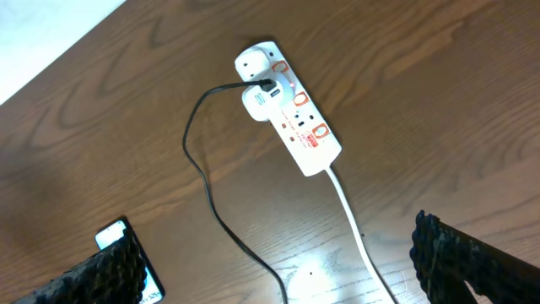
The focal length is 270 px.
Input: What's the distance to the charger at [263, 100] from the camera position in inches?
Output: 14.3 inches.
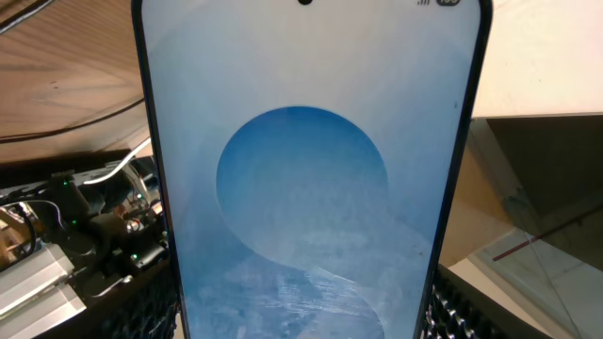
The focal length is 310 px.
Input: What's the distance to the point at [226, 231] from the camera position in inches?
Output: 3.1 inches.
